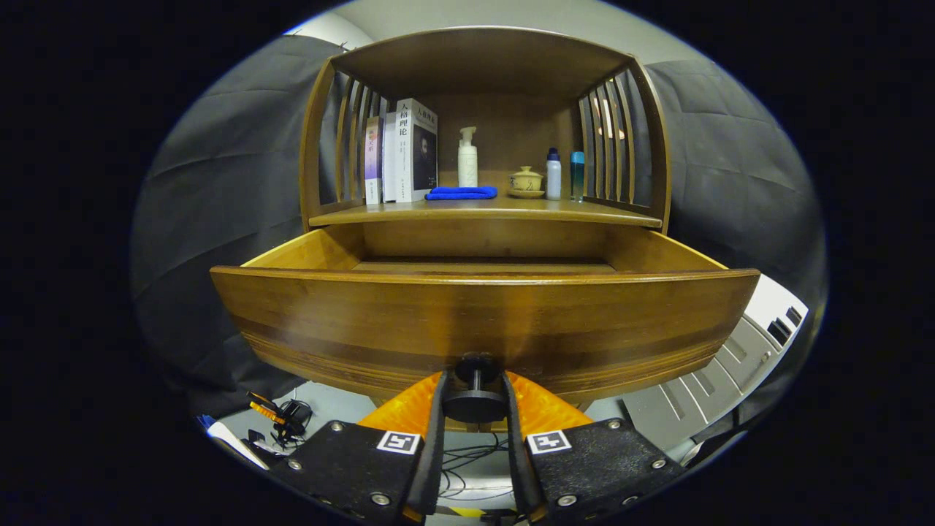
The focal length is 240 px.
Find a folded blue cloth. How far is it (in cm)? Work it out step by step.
Position in the image: (462, 193)
Endpoints: (426, 193), (497, 191)
Apparent size = sqrt((497 - 426)**2 + (193 - 191)**2) = 71 px
True size ~ 14.7 cm
Distance = focal length * true size / apparent size = 240 * 14.7 / 71 = 49.7 cm
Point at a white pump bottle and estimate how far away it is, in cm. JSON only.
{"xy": [467, 158], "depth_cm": 46.8}
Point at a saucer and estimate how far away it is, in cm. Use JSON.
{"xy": [527, 195], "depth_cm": 48.2}
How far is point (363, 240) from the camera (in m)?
0.44
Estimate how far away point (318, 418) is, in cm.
59.4
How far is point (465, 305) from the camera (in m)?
0.13
